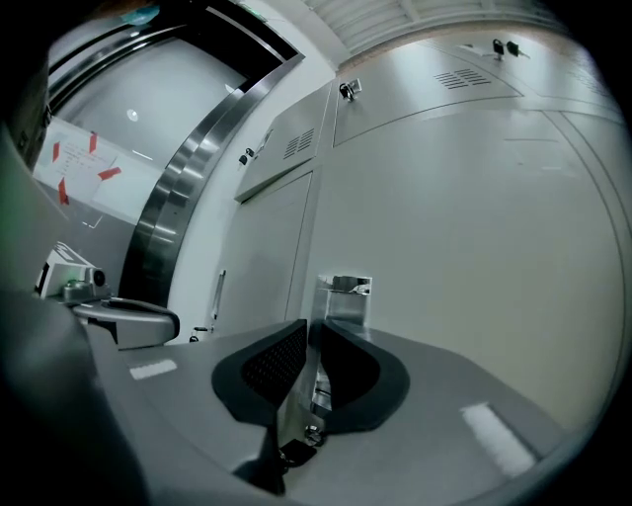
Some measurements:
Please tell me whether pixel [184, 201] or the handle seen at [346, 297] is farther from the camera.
Pixel [184, 201]

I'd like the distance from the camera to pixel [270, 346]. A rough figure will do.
7 centimeters

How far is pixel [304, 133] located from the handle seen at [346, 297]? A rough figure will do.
32 centimeters

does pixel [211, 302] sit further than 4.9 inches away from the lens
Yes

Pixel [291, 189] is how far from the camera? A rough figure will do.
22 centimeters

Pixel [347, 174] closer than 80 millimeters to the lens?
No

